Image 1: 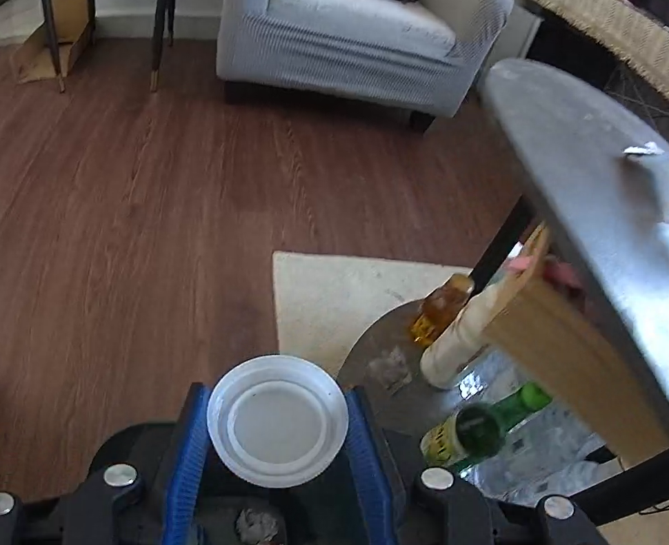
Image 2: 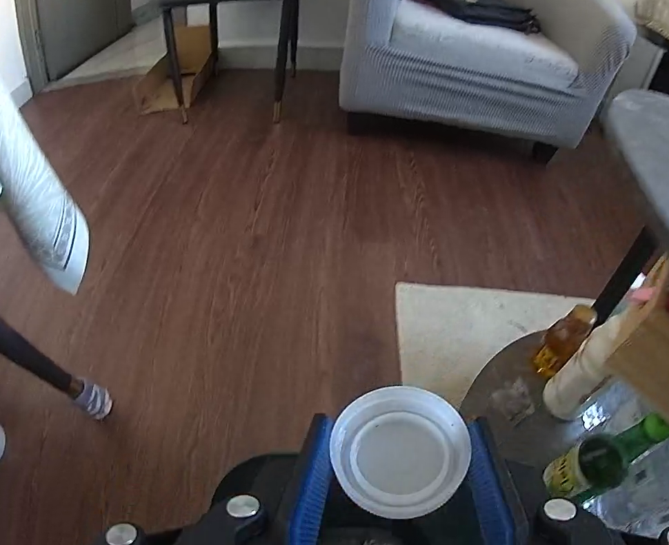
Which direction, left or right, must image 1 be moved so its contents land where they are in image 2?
right
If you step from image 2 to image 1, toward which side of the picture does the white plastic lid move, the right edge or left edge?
left edge
